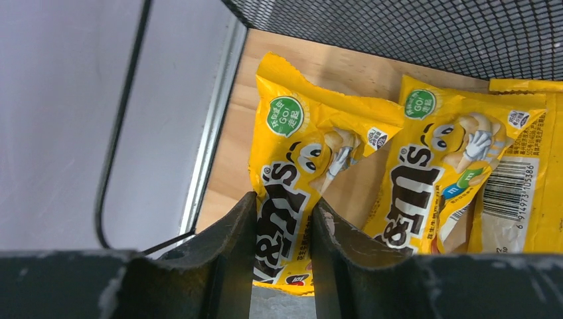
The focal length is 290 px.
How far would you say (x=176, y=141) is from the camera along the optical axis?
1.290 feet

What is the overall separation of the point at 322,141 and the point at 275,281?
68 millimetres

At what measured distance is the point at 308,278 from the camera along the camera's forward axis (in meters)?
0.14

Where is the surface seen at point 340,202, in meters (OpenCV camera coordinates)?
(0.034, 0.026, 0.180)

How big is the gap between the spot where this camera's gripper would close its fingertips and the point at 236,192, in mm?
61

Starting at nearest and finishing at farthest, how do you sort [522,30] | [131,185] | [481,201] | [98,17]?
1. [522,30]
2. [481,201]
3. [98,17]
4. [131,185]

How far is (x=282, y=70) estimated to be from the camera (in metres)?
0.12

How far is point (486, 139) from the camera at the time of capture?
12.8 cm

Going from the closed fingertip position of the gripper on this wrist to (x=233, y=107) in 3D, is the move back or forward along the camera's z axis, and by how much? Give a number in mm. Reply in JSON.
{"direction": "forward", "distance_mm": 48}

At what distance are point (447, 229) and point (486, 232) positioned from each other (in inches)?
0.79

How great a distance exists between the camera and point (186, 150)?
0.42 meters

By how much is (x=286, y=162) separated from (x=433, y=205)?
7.4 cm

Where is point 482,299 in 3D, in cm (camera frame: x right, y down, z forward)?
(2.1, 1.5, 3.0)

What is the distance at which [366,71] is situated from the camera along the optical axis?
6.78 inches

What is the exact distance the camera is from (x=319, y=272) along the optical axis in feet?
0.32

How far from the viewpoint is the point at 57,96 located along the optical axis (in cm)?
23.2

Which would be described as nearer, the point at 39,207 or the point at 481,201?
the point at 481,201

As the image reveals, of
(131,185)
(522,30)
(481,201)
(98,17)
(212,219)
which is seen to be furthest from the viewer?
(131,185)

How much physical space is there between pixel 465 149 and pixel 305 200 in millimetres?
77

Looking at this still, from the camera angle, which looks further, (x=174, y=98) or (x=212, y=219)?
(x=174, y=98)

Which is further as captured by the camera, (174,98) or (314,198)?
(174,98)

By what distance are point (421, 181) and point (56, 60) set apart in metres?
0.28

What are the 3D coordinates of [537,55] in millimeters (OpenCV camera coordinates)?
(109, -45, 123)

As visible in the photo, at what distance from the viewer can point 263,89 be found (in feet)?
0.38

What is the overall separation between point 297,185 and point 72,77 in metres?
0.23

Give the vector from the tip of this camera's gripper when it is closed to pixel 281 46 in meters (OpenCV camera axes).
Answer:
(-0.001, -0.092, 0.036)

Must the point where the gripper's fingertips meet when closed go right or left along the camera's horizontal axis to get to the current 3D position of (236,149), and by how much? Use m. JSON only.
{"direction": "left", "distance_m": 0.033}
